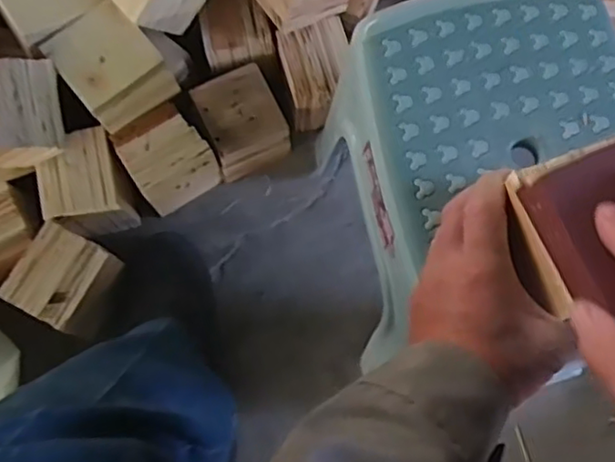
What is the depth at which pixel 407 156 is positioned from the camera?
19.16 inches

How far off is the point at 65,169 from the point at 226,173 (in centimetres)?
18.0

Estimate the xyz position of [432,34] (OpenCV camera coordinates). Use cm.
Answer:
(10.0, -15.8, 51.6)

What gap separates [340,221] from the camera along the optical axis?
2.610 ft

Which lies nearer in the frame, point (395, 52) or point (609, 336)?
point (609, 336)

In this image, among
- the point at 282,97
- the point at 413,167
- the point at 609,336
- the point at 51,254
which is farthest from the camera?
the point at 282,97

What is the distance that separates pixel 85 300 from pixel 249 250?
0.19 m

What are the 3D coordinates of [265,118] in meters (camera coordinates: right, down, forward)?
(-0.048, -0.130, 0.750)

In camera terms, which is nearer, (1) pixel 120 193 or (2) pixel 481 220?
(2) pixel 481 220

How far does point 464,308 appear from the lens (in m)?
0.38

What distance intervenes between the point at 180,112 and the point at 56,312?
0.840ft

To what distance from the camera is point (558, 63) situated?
50.6cm

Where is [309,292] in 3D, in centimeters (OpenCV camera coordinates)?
(0.2, 7.4, 76.9)

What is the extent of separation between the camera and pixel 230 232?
2.586 ft

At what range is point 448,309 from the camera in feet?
1.27

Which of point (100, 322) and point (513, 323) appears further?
point (100, 322)

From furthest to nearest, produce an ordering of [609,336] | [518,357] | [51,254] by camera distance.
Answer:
[51,254]
[518,357]
[609,336]

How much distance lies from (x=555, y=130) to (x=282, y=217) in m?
0.38

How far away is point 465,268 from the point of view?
1.282 feet

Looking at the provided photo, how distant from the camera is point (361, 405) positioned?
0.35 m

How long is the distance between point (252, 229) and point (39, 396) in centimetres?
38.8

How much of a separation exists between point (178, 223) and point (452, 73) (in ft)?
1.34

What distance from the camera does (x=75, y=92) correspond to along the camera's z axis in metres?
0.68
